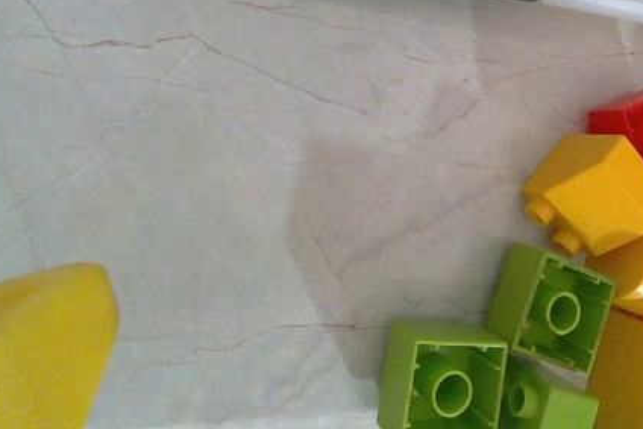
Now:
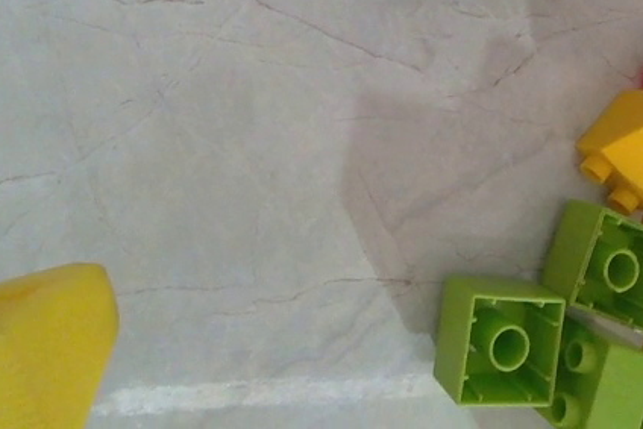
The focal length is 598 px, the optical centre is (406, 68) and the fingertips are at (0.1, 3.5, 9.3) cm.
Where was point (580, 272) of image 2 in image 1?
[522, 314]
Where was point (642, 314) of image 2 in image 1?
[583, 356]
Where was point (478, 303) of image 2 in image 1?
[421, 349]
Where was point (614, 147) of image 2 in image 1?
[557, 191]
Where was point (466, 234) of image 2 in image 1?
[412, 277]
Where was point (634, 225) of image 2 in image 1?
[576, 267]
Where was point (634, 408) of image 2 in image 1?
out of view
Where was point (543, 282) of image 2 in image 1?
[487, 326]
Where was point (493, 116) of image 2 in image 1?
[440, 160]
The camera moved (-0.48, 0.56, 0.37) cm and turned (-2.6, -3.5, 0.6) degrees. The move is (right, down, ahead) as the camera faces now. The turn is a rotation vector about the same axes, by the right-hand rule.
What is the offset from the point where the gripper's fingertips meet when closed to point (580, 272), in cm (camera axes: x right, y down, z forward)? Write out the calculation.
In image 1: (522, 314)
Lens distortion: small
Without the rotation = (522, 314) rotated by (2.6, 3.5, -0.6) degrees = (560, 285)
Disparity in x = 560 - 580 = -20 px
Pixels from centre = 560 - 406 = 154 px
Depth = (focal length · move right - pixels from centre · move ahead) / disparity = (598 · (-0.48) - 154 · 0.37) / (-20) = (-287.04 - 56.98) / (-20) = -344.02 / (-20) = 17.2 cm
Right of the camera = (x - centre x) · depth / focal length = (580 - 406) · 17.2 / 598 = 5.0 cm
Down from the camera = (y - centre y) · depth / focal length = (272 - 68) · 17.2 / 598 = 5.9 cm
From the fingertips = (right, down, depth) - fingertips = (5.0, 5.9, 17.2) - (0.1, 3.5, 9.3) = (4.9, 2.4, 7.9) cm
Would closing now pinch that exact spot? no
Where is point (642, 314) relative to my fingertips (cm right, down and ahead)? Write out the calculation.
In image 1: (583, 356)
Lens distortion: small
Without the rotation = (583, 356) rotated by (2.6, 3.5, -0.6) degrees = (622, 327)
Disparity in x = 622 - 642 = -20 px
Pixels from centre = 622 - 406 = 216 px
Depth = (focal length · move right - pixels from centre · move ahead) / disparity = (598 · (-0.48) - 216 · 0.37) / (-20) = (-287.04 - 79.92) / (-20) = -366.96 / (-20) = 18.3 cm
Right of the camera = (x - centre x) · depth / focal length = (642 - 406) · 18.3 / 598 = 7.2 cm
Down from the camera = (y - centre y) · depth / focal length = (314 - 68) · 18.3 / 598 = 7.5 cm
From the fingertips = (right, down, depth) - fingertips = (7.2, 7.5, 18.3) - (0.1, 3.5, 9.3) = (7.1, 4.0, 9.0) cm
Would closing now pinch that exact spot? no
